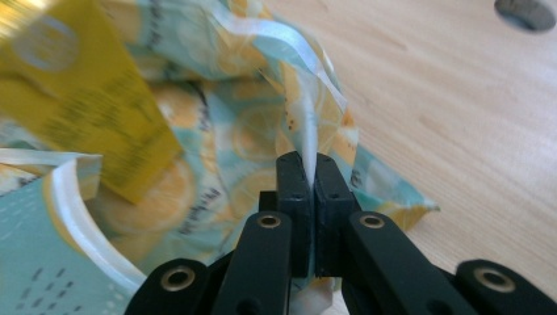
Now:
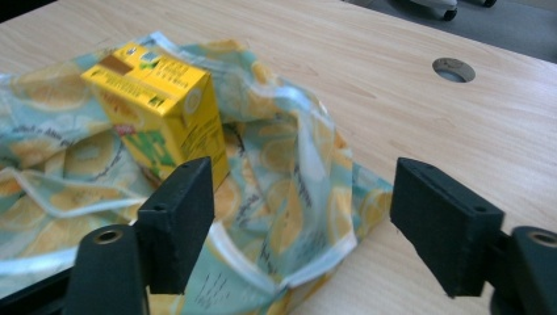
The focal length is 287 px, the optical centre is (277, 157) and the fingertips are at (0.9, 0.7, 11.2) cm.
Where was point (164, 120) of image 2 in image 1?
out of view
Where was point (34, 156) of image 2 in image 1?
out of view
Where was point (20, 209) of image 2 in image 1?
out of view
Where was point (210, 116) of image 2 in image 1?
[115, 72]
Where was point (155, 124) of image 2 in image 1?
out of view
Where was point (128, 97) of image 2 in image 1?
out of view
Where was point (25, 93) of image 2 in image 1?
out of view
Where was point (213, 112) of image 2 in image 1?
[122, 65]
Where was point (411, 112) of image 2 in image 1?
[455, 74]
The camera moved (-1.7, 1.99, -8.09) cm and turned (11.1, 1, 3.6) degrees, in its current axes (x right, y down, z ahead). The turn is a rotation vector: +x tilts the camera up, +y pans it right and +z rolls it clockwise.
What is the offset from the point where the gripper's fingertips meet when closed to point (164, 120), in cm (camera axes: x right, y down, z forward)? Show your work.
Same point in image 1: out of view, so can't triangulate
Estimated depth ≈ 14.9 cm
Right of the camera = (x − centre x) × depth / focal length = (164 − 277) × 14.9 / 287 = -5.9 cm
Down from the camera = (y − centre y) × depth / focal length = (120 − 157) × 14.9 / 287 = -1.9 cm
Offset = (right, down, depth) − fingertips = (-5.9, -1.9, 14.9) − (0.9, 0.7, 11.2) = (-6.8, -2.6, 3.7) cm
Between the fingers? no
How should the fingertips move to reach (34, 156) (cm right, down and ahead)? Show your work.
Same point in image 1: out of view, so can't triangulate
Estimated depth ≈ 21.8 cm
Right of the camera ≈ -18.7 cm
Down from the camera ≈ 0.0 cm
Offset = (right, down, depth) − fingertips = (-18.7, 0.0, 21.8) − (0.9, 0.7, 11.2) = (-19.6, -0.7, 10.6) cm
Between the fingers? no
